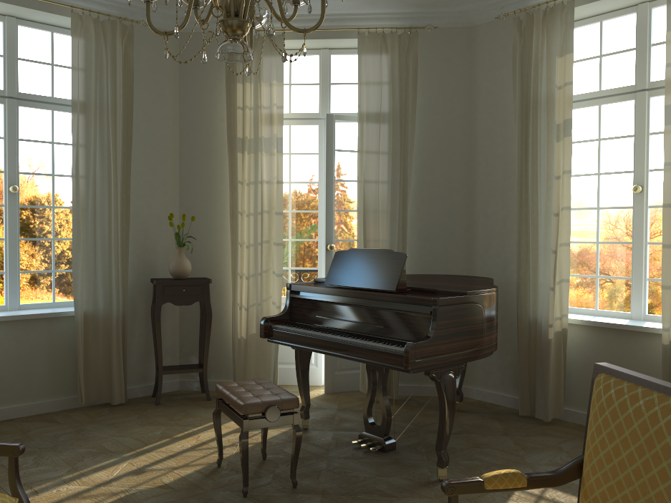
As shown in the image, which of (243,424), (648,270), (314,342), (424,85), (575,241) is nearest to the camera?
(243,424)

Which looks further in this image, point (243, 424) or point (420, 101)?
point (420, 101)

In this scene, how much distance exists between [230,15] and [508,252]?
13.4 feet

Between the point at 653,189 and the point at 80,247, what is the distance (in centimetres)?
473

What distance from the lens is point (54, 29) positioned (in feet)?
18.5

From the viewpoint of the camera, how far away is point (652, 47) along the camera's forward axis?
5.08m

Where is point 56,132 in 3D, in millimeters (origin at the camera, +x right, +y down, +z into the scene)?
(-2521, -1082, 5698)

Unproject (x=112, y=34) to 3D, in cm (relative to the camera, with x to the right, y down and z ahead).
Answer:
(-194, -189, 551)

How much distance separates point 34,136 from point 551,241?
452 centimetres

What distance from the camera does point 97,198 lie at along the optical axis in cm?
546

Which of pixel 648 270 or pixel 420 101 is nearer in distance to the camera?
pixel 648 270

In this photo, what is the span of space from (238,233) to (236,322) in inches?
33.3

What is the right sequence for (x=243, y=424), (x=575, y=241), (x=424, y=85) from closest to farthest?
(x=243, y=424) < (x=575, y=241) < (x=424, y=85)

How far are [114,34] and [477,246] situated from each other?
12.4 feet

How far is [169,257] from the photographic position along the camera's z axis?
20.1ft

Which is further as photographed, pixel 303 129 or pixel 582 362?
pixel 303 129

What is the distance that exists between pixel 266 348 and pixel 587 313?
9.52 ft

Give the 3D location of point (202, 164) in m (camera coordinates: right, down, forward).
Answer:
(-1.30, -0.84, 6.15)

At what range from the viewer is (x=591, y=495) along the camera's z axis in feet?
6.97

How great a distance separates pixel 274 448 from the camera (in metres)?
4.55

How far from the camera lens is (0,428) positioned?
4938 millimetres

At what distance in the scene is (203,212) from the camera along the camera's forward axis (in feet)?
20.2

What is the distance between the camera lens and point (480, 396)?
234 inches
